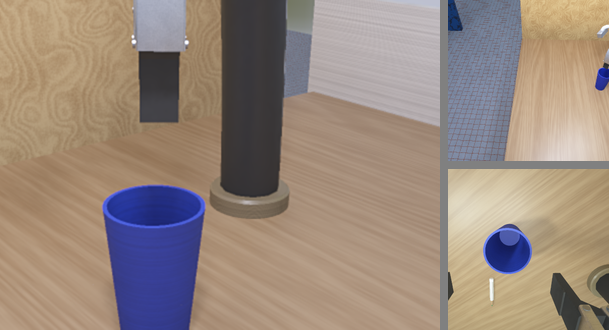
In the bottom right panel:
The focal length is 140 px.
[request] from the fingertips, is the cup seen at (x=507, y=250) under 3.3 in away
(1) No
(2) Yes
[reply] (1)
